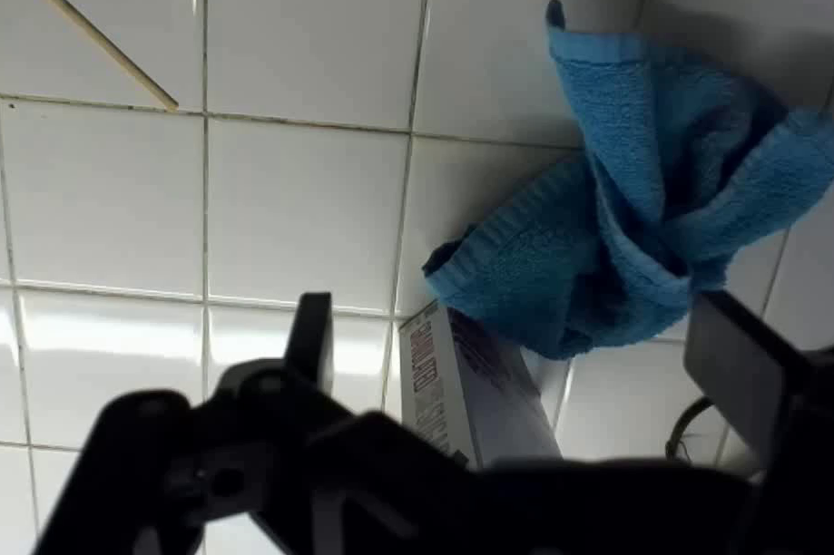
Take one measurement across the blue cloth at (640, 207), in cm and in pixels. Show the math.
Actual size ~ 16.4 cm
Opposite edges: (569, 356), (710, 62)
Size in the image = sqrt((710 - 569)**2 + (356 - 62)**2) = 326 px
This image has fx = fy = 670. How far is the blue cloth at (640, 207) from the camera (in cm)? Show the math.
Distance = focal length * actual size / size in the image = 670 * 16.4 / 326 = 33.7 cm
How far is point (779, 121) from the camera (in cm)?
34.7
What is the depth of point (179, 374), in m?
0.412
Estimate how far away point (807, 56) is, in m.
0.349
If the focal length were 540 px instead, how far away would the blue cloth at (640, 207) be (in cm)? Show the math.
Distance = focal length * actual size / size in the image = 540 * 16.4 / 326 = 27.2 cm
